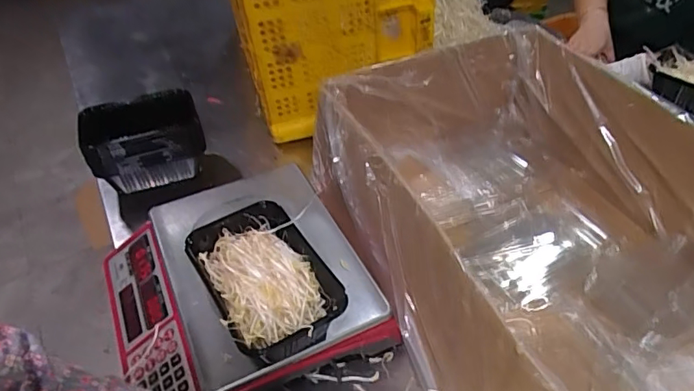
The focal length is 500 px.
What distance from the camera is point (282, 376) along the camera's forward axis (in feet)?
1.817

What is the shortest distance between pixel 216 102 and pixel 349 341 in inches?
26.27

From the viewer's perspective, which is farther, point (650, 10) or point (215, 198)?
point (650, 10)

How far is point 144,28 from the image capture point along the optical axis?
1322 millimetres

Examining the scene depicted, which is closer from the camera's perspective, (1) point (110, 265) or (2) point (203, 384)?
(2) point (203, 384)

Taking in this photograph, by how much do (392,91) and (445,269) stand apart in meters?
0.378

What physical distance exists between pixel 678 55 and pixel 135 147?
93.2 cm

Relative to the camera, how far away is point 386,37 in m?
0.878

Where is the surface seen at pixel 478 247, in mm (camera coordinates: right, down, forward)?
(208, 83, 795)

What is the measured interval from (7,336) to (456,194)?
65.4 cm

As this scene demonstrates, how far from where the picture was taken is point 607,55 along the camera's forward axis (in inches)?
46.07

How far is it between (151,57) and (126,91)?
13.8 cm

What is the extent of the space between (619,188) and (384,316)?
0.491 metres

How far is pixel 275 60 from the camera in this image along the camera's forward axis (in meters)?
0.837

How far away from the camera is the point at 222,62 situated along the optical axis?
122.8cm

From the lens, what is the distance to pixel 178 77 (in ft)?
3.688

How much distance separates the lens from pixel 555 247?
0.733 meters

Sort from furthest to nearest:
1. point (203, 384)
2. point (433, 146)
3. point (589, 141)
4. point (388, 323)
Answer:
point (433, 146)
point (589, 141)
point (388, 323)
point (203, 384)

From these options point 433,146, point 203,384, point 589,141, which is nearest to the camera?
point 203,384

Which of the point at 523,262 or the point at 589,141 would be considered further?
the point at 589,141

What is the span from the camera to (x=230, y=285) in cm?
52.4

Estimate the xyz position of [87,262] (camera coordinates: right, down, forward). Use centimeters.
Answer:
(-86.9, 22.5, 168.3)

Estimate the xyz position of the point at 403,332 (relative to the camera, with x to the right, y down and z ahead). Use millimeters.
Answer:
(70, 167, 615)
